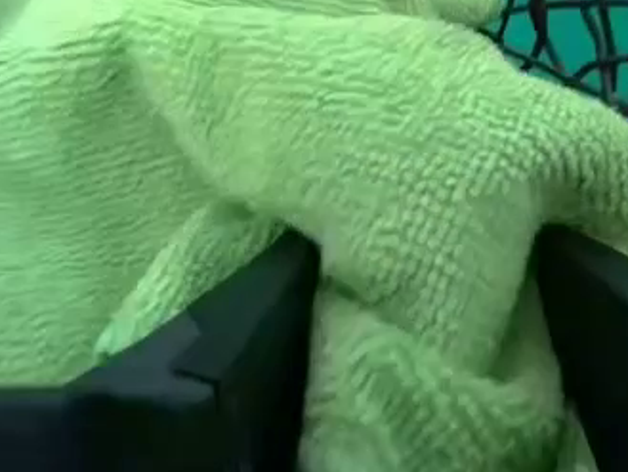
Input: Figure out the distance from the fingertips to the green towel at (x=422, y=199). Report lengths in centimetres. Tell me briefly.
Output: Distance from the claw tips to the green towel at (x=422, y=199) is estimated at 3.3 cm.
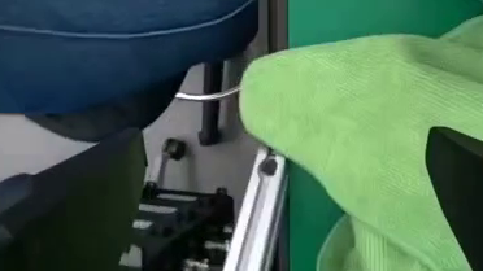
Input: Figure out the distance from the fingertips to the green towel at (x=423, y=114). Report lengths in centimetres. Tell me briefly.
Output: Distance from the claw tips to the green towel at (x=423, y=114) is estimated at 12.4 cm.
